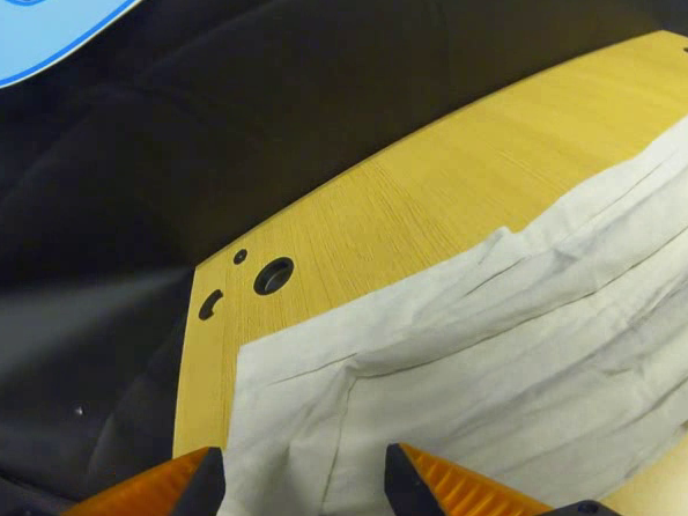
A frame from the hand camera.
What depth would a depth sensor at the camera report for point (300, 391)? Give it in mm. Reply in plain English. Point (300, 391) has a depth from the camera of 266 mm.
How far does the camera sit from point (235, 124)? Give it in mm. Reply in plain English. Point (235, 124) appears at a camera distance of 360 mm.
Estimate the real-world distance between point (235, 124) and point (300, 391). Give it in mm. Reply in plain English. Measured in 3D, the distance from point (235, 124) to point (300, 391) is 307 mm.
Give me the range from the camera to point (505, 153). Give it in mm. Reply in plain English. Point (505, 153) has a depth from the camera of 365 mm.
Work out how far point (73, 129) is from point (242, 464). Give it in mm. Reply in plain English. Measured point to point, point (73, 129) and point (242, 464) are 378 mm apart.
What is the distance between the camera and point (242, 464)? Give it in mm. Reply in plain English. Point (242, 464) sits 225 mm from the camera.
Is the distance from the camera to point (575, 433) greater than the distance to point (73, 129)? Answer yes or no. No
Please tell me the depth of point (72, 147) as seen from the camera. Give it in mm. Reply in plain English. In this image, the depth of point (72, 147) is roughly 287 mm.
